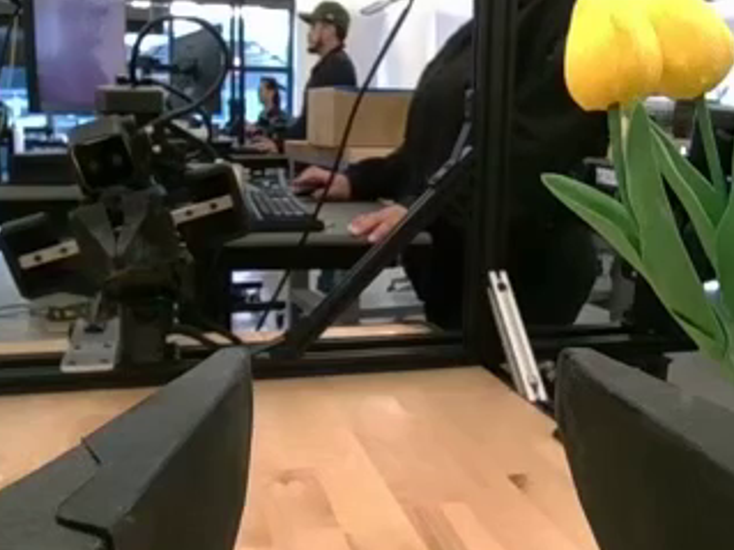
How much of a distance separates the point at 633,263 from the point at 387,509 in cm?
30.8

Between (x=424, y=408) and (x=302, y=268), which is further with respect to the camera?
(x=302, y=268)

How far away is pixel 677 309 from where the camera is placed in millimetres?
292

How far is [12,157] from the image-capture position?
4.135ft

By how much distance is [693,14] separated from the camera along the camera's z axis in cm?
28.2

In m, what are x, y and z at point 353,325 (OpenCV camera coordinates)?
(-0.019, 0.065, 0.959)

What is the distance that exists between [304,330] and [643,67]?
578mm

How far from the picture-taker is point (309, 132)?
8.871ft

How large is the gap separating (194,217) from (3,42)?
2.846 ft

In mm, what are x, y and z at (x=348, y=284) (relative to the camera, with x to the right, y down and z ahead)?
(-21, 10, 808)

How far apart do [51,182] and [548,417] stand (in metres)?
0.920

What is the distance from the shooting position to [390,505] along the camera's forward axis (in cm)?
54.5

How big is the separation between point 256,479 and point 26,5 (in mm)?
864

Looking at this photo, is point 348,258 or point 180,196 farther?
point 348,258

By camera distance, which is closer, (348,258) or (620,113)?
(620,113)

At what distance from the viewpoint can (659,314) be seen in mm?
921

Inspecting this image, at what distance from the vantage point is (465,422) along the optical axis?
2.284 feet

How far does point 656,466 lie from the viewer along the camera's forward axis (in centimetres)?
8.1

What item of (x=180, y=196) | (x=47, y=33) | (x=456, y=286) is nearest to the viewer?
(x=180, y=196)

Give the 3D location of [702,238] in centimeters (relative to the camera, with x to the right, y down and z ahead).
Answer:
(13.3, -1.5, 30.0)

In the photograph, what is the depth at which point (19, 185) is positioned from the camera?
1.222 meters

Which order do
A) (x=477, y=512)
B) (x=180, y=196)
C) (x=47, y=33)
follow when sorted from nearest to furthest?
1. (x=477, y=512)
2. (x=180, y=196)
3. (x=47, y=33)

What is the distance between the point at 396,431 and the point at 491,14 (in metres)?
0.443
